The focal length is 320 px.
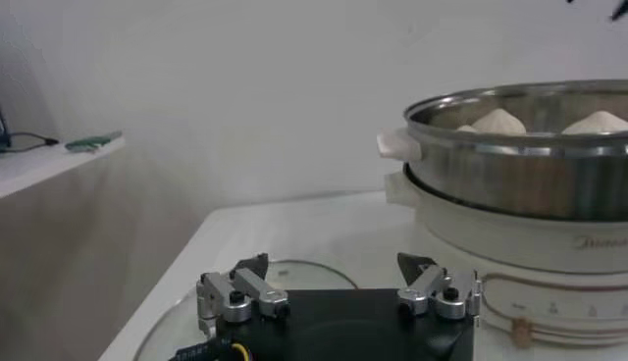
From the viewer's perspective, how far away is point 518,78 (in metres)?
0.631

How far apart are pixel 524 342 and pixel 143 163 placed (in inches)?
30.24

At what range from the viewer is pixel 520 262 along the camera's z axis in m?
0.297

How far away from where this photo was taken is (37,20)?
25.48 inches

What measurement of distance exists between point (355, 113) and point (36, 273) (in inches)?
37.47

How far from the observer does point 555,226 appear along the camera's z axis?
0.264 m

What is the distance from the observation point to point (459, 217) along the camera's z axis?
1.053ft

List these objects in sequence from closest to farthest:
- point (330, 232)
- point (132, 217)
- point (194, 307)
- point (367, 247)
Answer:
1. point (194, 307)
2. point (367, 247)
3. point (330, 232)
4. point (132, 217)

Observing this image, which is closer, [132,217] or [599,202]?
[599,202]

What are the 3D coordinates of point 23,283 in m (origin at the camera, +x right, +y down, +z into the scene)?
(-0.809, 0.272, 0.892)

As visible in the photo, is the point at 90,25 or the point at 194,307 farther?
the point at 90,25

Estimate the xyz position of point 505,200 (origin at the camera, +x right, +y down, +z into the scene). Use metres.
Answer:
(0.169, 0.013, 0.283)

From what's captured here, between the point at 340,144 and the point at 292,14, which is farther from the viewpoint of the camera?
the point at 340,144

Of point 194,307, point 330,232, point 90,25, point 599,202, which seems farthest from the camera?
point 90,25

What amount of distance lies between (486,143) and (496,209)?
6.1cm

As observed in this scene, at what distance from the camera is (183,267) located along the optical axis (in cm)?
55.5

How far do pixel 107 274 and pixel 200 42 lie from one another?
66.0 centimetres

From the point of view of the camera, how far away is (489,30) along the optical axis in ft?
1.975

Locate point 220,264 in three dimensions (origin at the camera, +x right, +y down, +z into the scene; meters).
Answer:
(-0.159, 0.132, 0.546)

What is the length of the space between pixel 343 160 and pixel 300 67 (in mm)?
215

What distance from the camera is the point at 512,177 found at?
27.2 cm

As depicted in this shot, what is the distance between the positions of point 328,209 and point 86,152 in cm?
43.7

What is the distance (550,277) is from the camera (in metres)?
0.288
